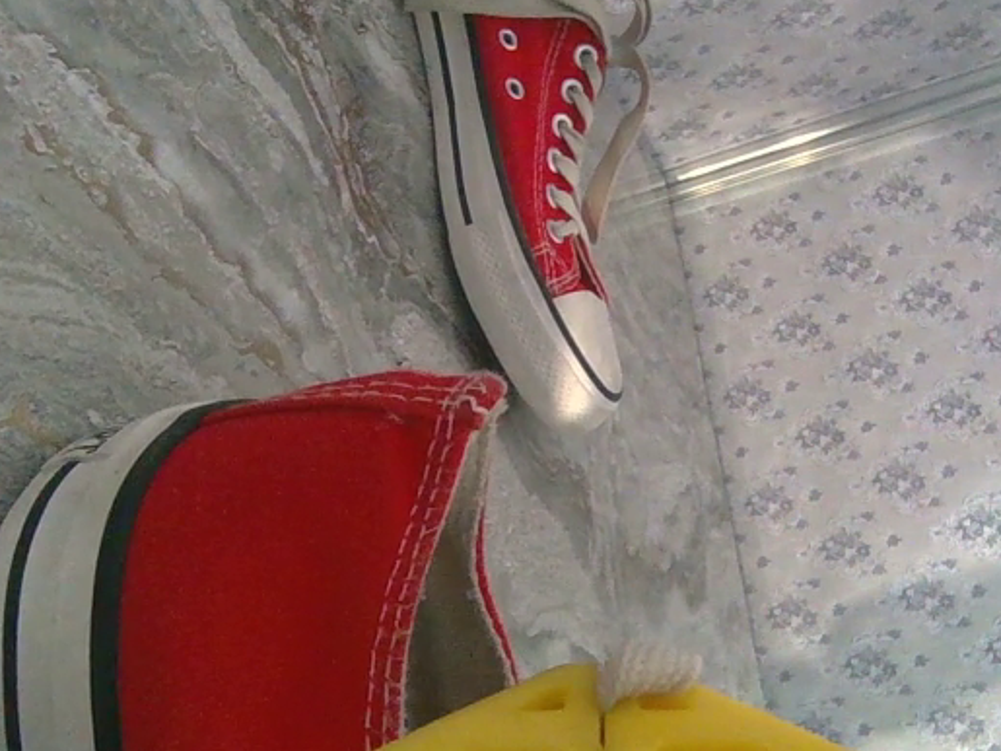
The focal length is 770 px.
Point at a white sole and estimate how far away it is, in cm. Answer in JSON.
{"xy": [537, 349], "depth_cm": 27.5}
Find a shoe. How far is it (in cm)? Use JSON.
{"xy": [234, 592], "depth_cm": 11.0}
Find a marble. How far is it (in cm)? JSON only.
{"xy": [195, 207], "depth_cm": 17.1}
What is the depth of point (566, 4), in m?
0.284
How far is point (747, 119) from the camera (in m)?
0.766
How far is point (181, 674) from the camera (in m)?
0.107
